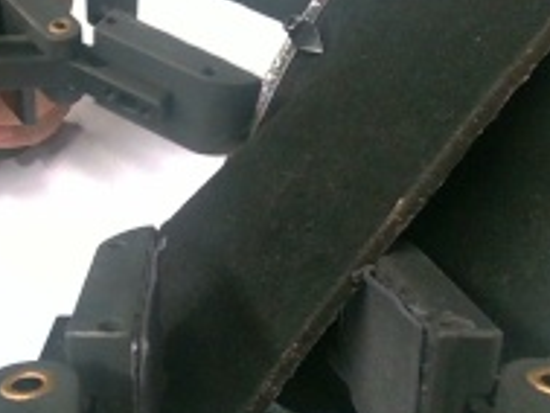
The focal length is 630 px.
- What's the camera depth reading for the flat black strap @ (397, 155) in cm?
- 9.3 cm.
- depth from camera for point (161, 62)
Give it in cm.
- 14.6 cm.
- Is point (251, 365) out past 6 cm from the camera? Answer yes or no.
- Yes.
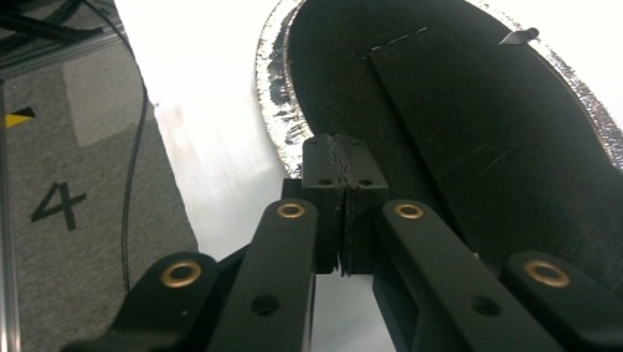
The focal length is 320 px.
- What's the camera depth reading for point (341, 71) in cm?
- 14.1 cm.
- depth from camera for point (328, 31)
Give it in cm.
- 14.9 cm.
- Is point (351, 327) out past 5 cm from the camera? Answer yes or no.
- Yes.
